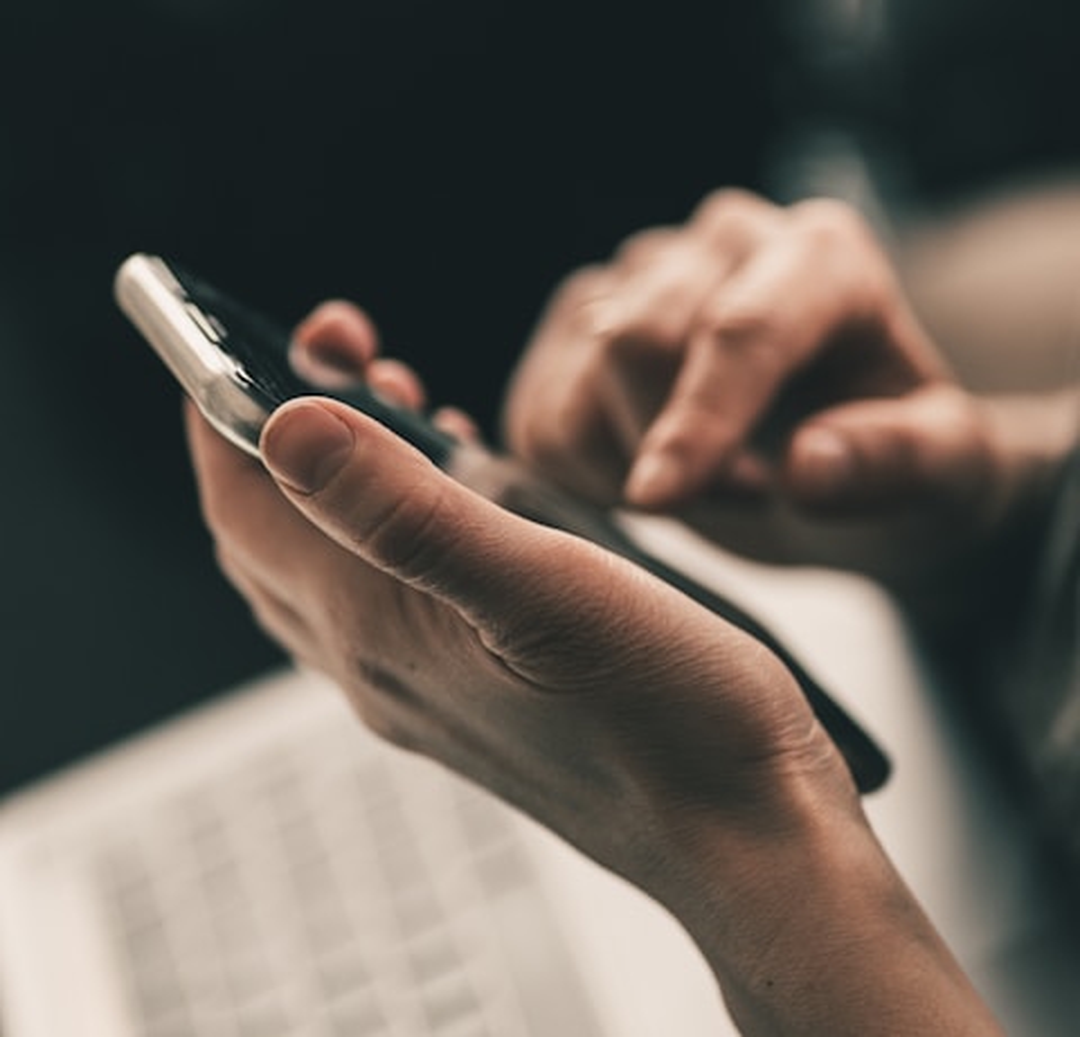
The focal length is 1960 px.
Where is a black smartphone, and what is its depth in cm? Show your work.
Location: (264, 383)
Endpoints: (115, 282), (885, 761)
Size in pixels = sqrt((885 - 115)^2 + (761 - 282)^2) = 907 px
Physical size: about 13.8 cm
Depth = focal length * physical size / size in pixels = 1960 * 13.8 / 907 = 29.8 cm
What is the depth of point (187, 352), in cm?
28.2
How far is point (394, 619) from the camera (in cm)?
30.7
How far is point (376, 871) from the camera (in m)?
0.409
